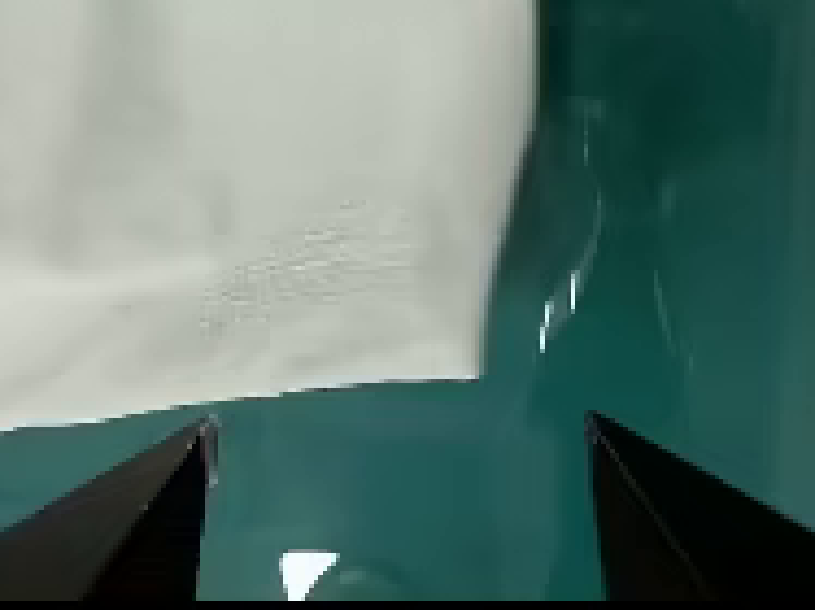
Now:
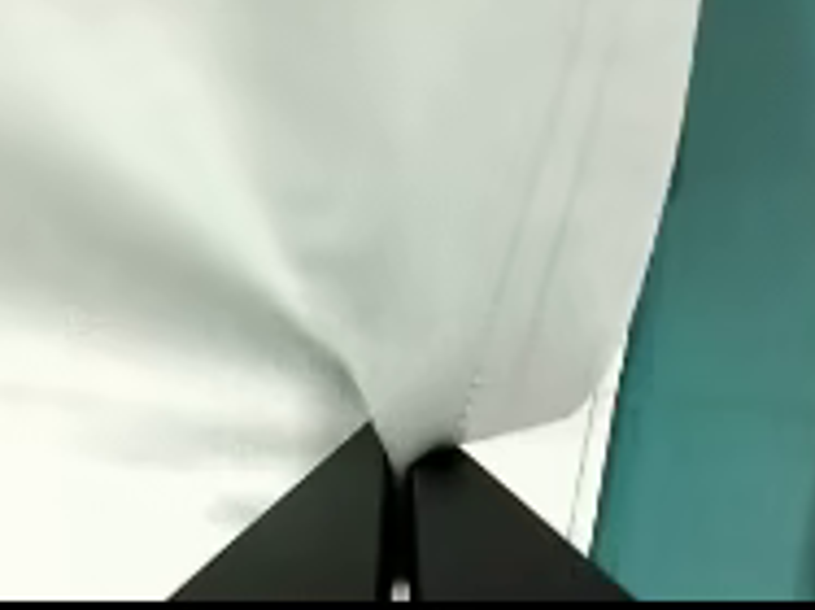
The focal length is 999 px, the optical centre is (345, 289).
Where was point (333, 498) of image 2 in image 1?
on the gripper
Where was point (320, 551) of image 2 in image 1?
on the gripper
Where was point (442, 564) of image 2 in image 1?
on the gripper
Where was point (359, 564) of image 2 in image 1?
on the gripper
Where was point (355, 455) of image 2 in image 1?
on the gripper
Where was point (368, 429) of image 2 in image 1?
on the gripper
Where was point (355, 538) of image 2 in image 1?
on the gripper
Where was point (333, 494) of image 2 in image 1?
on the gripper
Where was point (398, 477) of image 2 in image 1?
on the gripper
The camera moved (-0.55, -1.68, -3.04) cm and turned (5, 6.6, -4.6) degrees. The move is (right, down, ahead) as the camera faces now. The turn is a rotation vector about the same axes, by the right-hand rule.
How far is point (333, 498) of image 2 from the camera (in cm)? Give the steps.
In image 1: it moves with the camera, so can't triangulate
Depth ≈ 13.0 cm
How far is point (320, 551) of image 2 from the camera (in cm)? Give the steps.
In image 1: it moves with the camera, so can't triangulate
Depth ≈ 11.5 cm
